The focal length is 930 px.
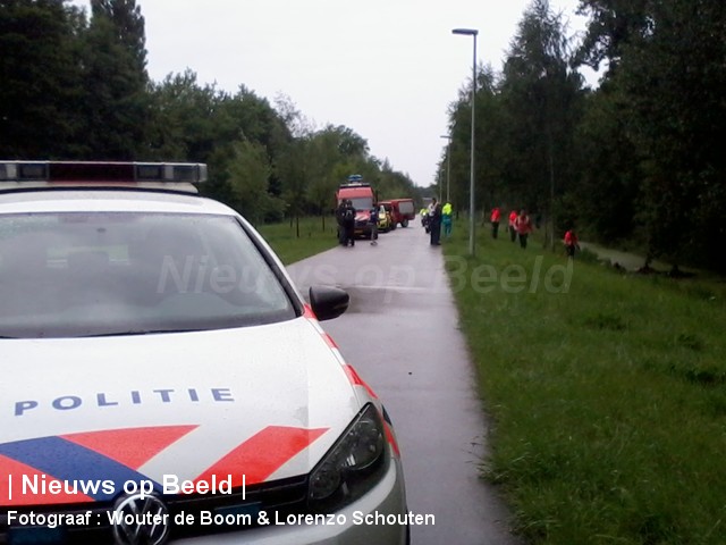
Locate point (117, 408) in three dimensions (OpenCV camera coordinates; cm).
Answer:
(-80, 44, 302)

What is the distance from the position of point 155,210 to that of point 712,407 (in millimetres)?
4838

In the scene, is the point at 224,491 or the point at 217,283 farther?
the point at 217,283

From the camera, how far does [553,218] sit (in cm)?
3922

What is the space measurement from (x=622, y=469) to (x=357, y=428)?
2.74 m

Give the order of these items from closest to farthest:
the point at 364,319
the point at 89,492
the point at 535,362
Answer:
the point at 89,492
the point at 535,362
the point at 364,319

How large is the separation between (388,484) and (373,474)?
67mm

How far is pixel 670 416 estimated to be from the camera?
6.96 meters

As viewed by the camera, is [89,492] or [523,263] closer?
[89,492]

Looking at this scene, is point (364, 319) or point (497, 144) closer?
point (364, 319)

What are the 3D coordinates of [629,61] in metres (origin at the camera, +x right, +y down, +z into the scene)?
(6.27, -4.96, 21.88)

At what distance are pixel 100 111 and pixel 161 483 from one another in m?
51.8

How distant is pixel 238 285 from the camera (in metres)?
4.61

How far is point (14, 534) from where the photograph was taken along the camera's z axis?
8.77 ft

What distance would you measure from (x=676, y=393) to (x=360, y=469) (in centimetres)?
534

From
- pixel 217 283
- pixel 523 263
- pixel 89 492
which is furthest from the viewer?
pixel 523 263

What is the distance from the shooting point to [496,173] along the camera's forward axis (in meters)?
40.7

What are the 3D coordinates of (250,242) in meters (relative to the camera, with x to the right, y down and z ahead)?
(-0.61, -0.16, 4.99)

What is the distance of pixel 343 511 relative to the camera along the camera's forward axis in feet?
9.96

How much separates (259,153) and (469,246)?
52.3 feet

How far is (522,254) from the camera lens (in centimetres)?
3000

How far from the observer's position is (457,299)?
16.3m

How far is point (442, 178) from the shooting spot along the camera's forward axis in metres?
77.6
